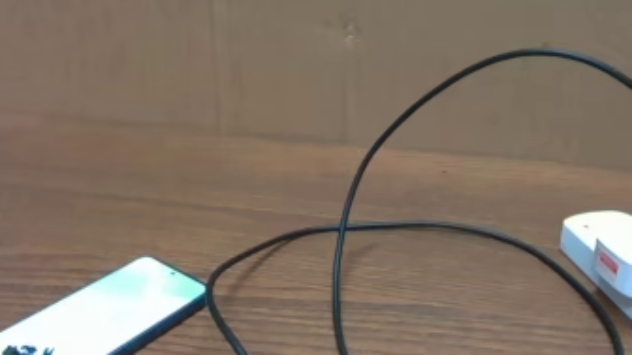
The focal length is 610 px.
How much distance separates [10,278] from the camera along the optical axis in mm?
458

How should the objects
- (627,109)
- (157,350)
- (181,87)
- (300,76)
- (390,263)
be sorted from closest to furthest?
1. (157,350)
2. (390,263)
3. (627,109)
4. (300,76)
5. (181,87)

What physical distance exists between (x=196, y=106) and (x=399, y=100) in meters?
0.23

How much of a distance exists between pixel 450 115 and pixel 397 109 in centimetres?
5.5

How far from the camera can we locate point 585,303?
1.313 ft

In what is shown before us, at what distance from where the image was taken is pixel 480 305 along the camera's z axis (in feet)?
1.32

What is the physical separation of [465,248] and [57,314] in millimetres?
289

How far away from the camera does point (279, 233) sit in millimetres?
500

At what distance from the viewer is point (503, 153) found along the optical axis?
0.61 m

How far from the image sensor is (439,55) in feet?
1.95

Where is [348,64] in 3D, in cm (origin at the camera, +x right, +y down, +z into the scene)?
(3.5, -11.6, 62.6)

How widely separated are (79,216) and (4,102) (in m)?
0.33

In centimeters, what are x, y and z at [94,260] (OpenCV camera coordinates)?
(-16.4, 6.2, 47.4)

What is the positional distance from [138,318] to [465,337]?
0.677 ft

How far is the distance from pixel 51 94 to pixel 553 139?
577 millimetres

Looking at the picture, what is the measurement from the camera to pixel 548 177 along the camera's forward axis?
0.57 m

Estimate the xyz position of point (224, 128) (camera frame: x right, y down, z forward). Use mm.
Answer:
(-101, -56, 700)

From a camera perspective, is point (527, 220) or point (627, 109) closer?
point (527, 220)

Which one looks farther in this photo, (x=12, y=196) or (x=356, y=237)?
(x=12, y=196)

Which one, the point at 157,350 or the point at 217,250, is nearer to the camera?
the point at 157,350

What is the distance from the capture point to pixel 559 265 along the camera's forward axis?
0.43 meters

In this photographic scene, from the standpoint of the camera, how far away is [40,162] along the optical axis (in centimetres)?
64.1

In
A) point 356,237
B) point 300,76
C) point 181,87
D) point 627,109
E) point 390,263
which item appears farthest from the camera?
point 181,87
